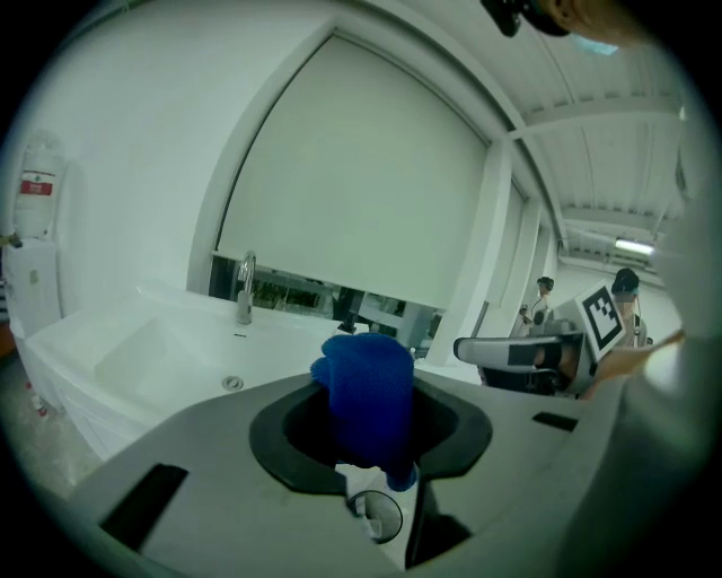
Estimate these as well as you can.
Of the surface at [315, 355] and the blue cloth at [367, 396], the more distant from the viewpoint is the surface at [315, 355].
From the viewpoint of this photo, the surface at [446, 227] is 105cm away.
